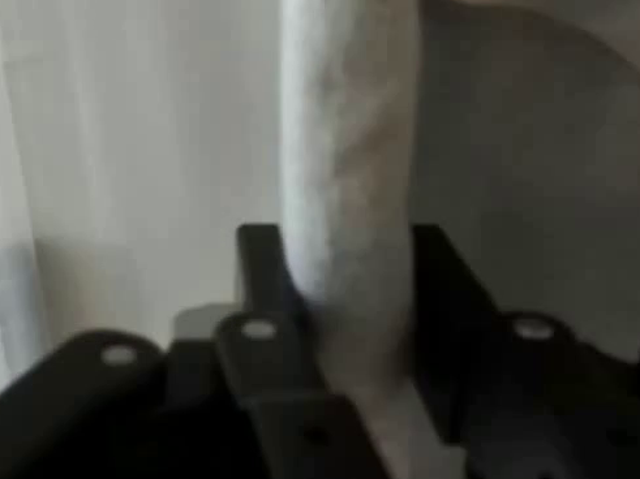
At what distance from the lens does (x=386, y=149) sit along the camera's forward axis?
14.3 centimetres

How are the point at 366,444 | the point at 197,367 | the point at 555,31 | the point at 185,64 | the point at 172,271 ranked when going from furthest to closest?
the point at 172,271 > the point at 185,64 > the point at 555,31 > the point at 197,367 > the point at 366,444

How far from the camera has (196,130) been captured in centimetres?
22.1

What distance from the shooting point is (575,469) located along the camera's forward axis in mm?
100

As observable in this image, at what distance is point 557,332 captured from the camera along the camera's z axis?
135 mm

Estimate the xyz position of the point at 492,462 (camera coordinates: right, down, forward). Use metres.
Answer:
(0.022, 0.029, 0.133)

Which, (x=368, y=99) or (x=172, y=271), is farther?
(x=172, y=271)

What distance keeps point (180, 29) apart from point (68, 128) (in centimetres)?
3.6

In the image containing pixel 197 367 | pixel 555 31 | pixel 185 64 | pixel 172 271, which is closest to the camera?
pixel 197 367

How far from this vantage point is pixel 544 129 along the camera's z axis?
197 millimetres

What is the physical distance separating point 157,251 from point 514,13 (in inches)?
4.05

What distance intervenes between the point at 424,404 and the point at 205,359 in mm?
46

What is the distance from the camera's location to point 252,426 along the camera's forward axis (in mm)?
101

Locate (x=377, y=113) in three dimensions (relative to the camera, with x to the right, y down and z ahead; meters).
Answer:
(0.008, -0.018, 0.141)

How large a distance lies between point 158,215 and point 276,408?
0.13 metres

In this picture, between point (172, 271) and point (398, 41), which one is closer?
point (398, 41)

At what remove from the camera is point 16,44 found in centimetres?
20.7

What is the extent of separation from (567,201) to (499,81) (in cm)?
3.0

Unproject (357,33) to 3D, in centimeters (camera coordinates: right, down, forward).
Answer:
(0.5, -2.9, 13.7)

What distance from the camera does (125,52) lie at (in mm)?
210

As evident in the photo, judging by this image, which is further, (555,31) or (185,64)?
(185,64)

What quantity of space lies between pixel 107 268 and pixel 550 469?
153mm

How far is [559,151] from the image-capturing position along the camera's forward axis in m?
0.20
